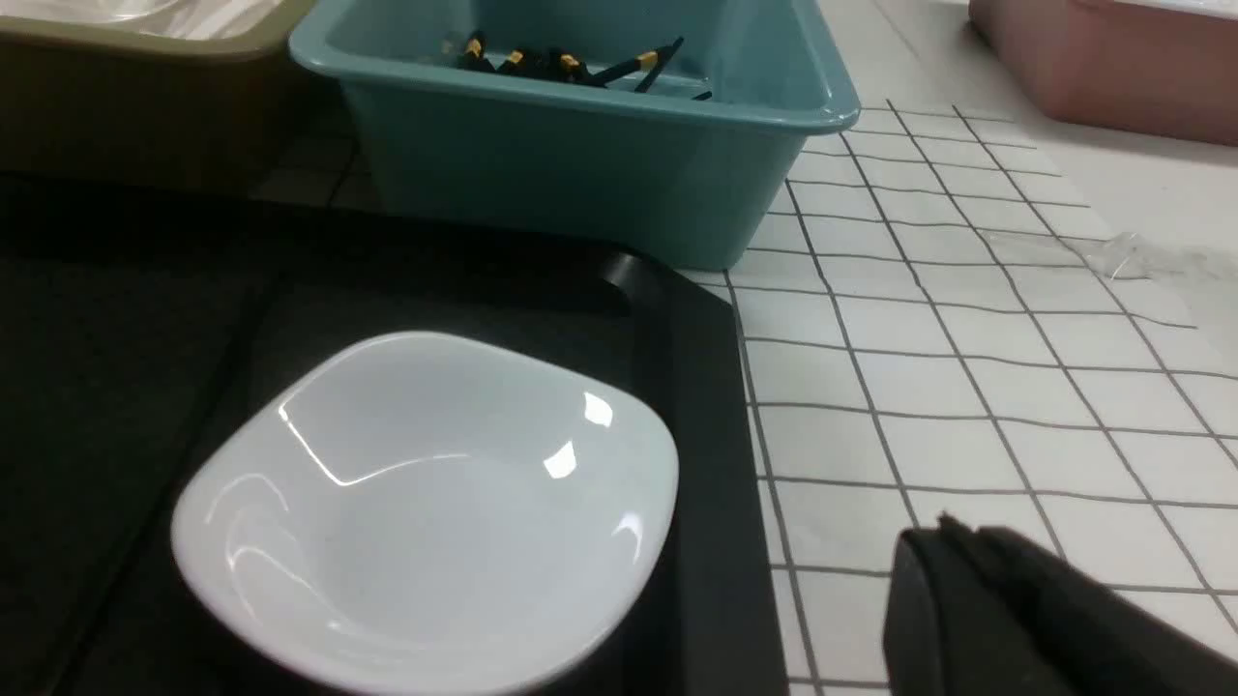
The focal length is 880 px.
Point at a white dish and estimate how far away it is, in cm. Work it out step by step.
Location: (423, 518)
Edges: (219, 451), (639, 591)
Span in the image = √((639 − 219)² + (591 − 451)²) = 443 px
Actual span ≈ 12.7 cm
Depth = focal length × actual span ÷ span in the image = 880 × 12.7 ÷ 443 = 25.2 cm
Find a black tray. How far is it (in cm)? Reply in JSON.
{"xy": [182, 298], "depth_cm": 35.6}
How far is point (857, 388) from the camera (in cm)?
36.4
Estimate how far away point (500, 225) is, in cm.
40.6
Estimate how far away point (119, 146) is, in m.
0.38
